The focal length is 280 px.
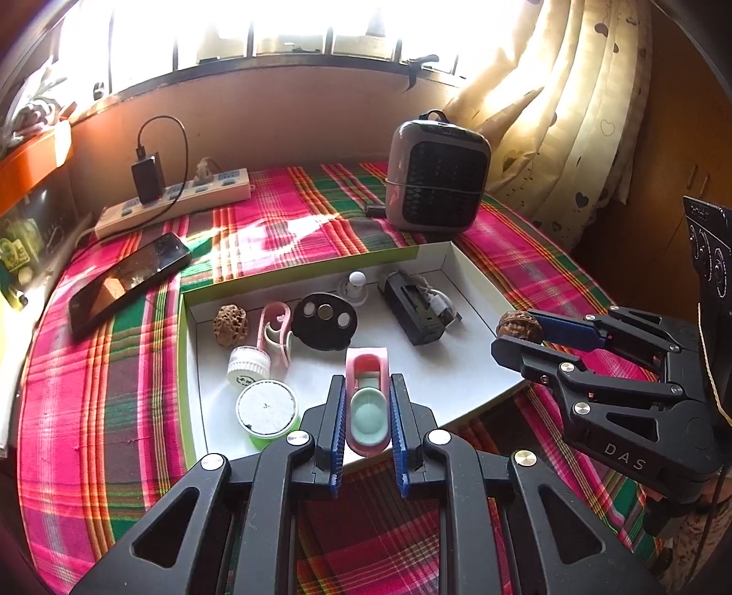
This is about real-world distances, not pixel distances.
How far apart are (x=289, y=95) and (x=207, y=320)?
0.43 meters

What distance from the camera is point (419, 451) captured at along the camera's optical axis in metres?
0.07

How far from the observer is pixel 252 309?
21.5cm

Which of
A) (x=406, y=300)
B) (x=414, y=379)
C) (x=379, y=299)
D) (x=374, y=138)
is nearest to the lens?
(x=414, y=379)

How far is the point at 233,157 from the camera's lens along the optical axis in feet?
1.39

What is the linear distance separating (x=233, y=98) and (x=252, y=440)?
1.691 feet

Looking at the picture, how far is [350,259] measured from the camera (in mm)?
224

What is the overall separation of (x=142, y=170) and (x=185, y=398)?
336 millimetres

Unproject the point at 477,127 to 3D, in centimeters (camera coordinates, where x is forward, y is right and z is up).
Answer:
(44.4, 22.3, 36.7)

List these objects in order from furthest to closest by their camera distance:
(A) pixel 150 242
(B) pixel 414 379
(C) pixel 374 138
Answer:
(C) pixel 374 138
(A) pixel 150 242
(B) pixel 414 379

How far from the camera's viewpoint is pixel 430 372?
0.652 feet

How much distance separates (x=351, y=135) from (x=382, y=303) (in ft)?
1.35

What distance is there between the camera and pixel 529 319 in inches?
5.68

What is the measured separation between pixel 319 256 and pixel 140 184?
0.966 feet

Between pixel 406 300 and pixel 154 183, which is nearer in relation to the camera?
pixel 406 300

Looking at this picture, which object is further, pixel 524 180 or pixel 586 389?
pixel 524 180

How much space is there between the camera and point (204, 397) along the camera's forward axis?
0.16 m

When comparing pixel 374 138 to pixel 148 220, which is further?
pixel 374 138

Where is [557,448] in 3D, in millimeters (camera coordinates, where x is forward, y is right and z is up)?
(161, 148, -106)

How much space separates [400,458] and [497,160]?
689mm

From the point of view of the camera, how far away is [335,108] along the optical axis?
0.42m

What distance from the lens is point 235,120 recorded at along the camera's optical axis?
377 mm

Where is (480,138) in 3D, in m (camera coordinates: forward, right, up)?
(0.252, 0.127, 0.191)
